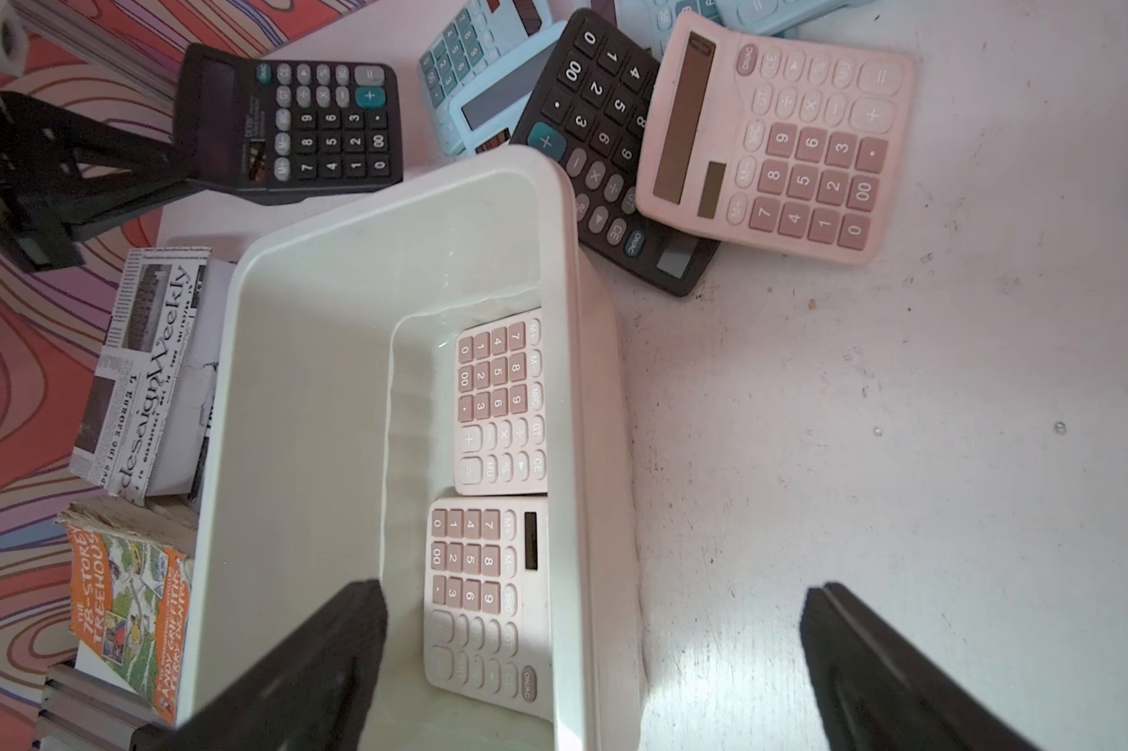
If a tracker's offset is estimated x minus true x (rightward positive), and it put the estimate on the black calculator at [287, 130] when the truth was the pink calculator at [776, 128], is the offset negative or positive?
negative
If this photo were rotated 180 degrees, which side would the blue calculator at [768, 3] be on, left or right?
left
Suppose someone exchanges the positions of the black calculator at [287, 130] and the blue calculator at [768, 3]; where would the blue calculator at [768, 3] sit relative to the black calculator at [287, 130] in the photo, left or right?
left
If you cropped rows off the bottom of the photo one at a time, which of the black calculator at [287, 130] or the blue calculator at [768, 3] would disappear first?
the black calculator
